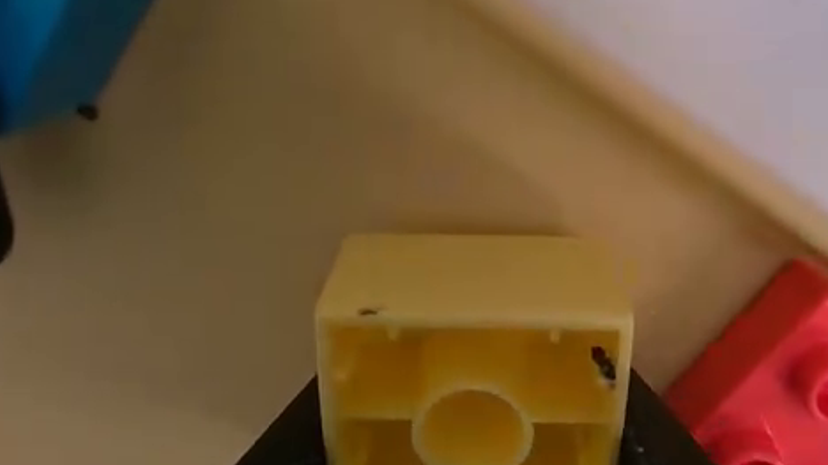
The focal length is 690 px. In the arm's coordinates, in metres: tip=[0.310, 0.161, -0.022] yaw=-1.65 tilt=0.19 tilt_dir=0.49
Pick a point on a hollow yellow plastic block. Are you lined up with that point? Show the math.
Hollow yellow plastic block: at (475, 283)
Going straight down, the gripper lands at: (471, 402)
Offset right in the picture ≈ 0.001 m
Offset up in the picture ≈ 0.024 m
Picture right, in the arm's axes = (cos(yaw), sin(yaw)) = (cos(-1.65), sin(-1.65)) = (-0.079, -0.997)
Picture up, in the arm's axes = (-sin(yaw), cos(yaw)) = (0.997, -0.079)
Move = offset right × picture right + offset up × picture up = 0.001 × (-0.079, -0.997) + 0.024 × (0.997, -0.079) = (0.024, -0.003) m
New position = tip + move = (0.310, 0.161) + (0.024, -0.003) = (0.334, 0.158) m
Distance to move = √(0.024² + (-0.003)²) = 0.024 m
Lined up (within 0.02 m)? 0.024 ≥ 0.02, so no
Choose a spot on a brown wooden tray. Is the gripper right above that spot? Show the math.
Brown wooden tray: at (331, 112)
Going straight down, the gripper lands at: (471, 402)
Offset right in the picture ≈ -0.018 m
Offset up in the picture ≈ 0.040 m
Picture right, in the arm's axes = (cos(yaw), sin(yaw)) = (cos(-1.65), sin(-1.65)) = (-0.079, -0.997)
Picture up, in the arm's axes = (-sin(yaw), cos(yaw)) = (0.997, -0.079)
Move = offset right × picture right + offset up × picture up = -0.018 × (-0.079, -0.997) + 0.040 × (0.997, -0.079) = (0.041, 0.015) m
New position = tip + move = (0.310, 0.161) + (0.041, 0.015) = (0.351, 0.176) m
Distance to move = √(0.041² + 0.015²) = 0.044 m
Lined up (within 0.02 m)? 0.044 ≥ 0.02, so no
